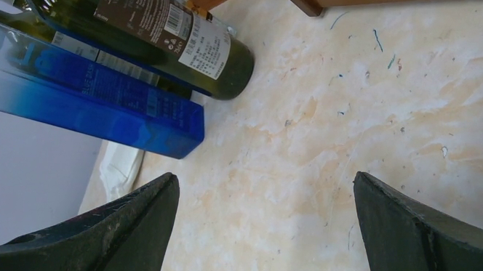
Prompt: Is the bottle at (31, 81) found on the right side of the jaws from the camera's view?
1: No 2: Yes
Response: 1

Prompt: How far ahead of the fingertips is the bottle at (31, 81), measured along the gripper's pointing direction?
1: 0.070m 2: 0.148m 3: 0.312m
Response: 2

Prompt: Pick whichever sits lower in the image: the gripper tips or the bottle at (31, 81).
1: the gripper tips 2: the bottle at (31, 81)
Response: 1

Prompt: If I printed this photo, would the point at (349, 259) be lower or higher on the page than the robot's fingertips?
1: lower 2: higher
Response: 1

